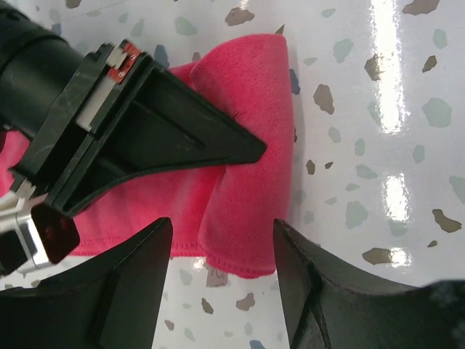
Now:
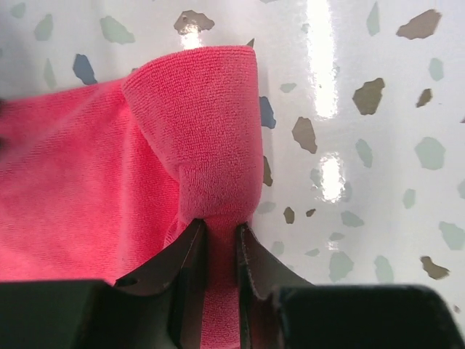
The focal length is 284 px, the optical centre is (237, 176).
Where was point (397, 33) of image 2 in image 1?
[403, 11]
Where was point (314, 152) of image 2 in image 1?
[331, 113]
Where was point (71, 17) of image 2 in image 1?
[156, 19]
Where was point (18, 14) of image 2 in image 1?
[123, 21]
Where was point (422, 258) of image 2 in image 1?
[434, 211]
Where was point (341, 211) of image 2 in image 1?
[356, 165]
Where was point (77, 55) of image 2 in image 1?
[157, 45]
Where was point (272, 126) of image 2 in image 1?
[297, 92]
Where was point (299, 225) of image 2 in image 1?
[319, 176]
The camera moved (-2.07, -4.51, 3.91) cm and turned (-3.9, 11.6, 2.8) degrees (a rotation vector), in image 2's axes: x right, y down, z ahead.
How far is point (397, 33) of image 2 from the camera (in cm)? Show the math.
Match in image 1: (403, 11)
Lens distortion: small
Corrected for the turn = (403, 11) rotated by (3.9, -11.6, -2.8) degrees = (330, -6)
Disparity in x = 330 - 397 = -67 px
Pixels from centre = 330 - 237 = 93 px
Depth = (focal length * move right - pixels from centre * move ahead) / disparity = (284 * (-2.07) - 93 * 3.91) / (-67) = (-587.88 - 363.63) / (-67) = -951.51 / (-67) = 14.2 cm
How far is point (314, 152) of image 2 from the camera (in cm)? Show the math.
Match in image 1: (331, 113)
Lens distortion: small
Corrected for the turn = (331, 113) rotated by (3.9, -11.6, -2.8) degrees = (268, 93)
Disparity in y = 93 - 152 = -59 px
Pixels from centre = 93 - 176 = -83 px
Depth = (focal length * move down - pixels from centre * move ahead) / disparity = (284 * (-4.51) - (-83) * 3.91) / (-59) = (-1280.84 - (-324.53)) / (-59) = -956.31 / (-59) = 16.2 cm
